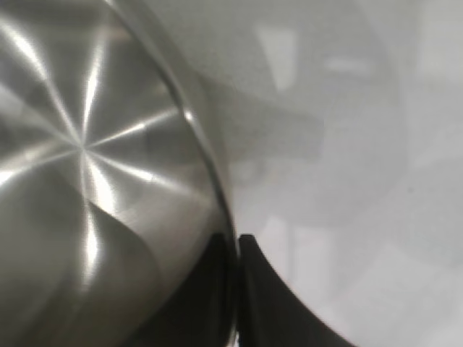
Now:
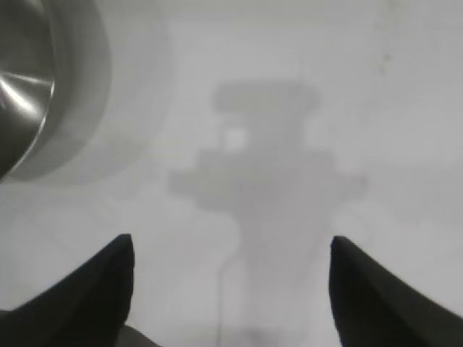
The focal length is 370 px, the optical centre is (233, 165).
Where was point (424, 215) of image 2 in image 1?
out of view
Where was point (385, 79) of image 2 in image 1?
out of view
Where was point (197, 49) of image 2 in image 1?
[394, 185]
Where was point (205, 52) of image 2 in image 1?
[406, 193]
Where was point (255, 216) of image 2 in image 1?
out of view
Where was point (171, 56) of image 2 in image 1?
[345, 185]
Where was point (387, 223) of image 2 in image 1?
out of view
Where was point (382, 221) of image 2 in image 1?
out of view
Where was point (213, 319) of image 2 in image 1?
out of view
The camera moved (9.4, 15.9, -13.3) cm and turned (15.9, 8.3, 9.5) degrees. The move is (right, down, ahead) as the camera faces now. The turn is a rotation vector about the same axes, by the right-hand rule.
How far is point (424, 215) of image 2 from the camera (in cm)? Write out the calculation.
Same point in image 1: out of view, so can't triangulate
Depth ≈ 33.0 cm
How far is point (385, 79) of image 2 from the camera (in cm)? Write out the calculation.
Same point in image 1: out of view, so can't triangulate
Depth ≈ 32.3 cm
